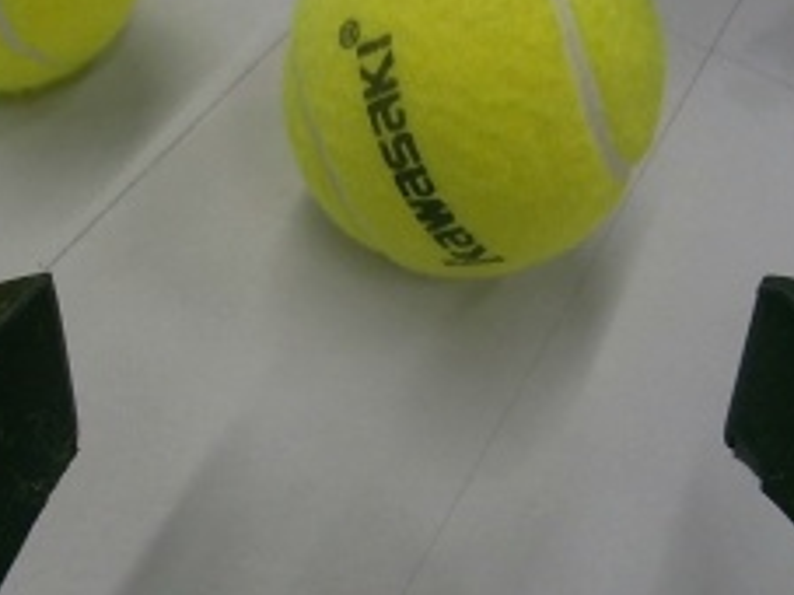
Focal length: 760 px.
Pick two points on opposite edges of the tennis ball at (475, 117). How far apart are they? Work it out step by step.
Real size ≈ 6.1 cm
Opposite edges: (288, 117), (655, 117)
Apparent size = 655 - 288 = 367 px
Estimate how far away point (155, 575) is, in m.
0.13
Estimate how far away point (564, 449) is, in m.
0.14
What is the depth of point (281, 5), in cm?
19.2
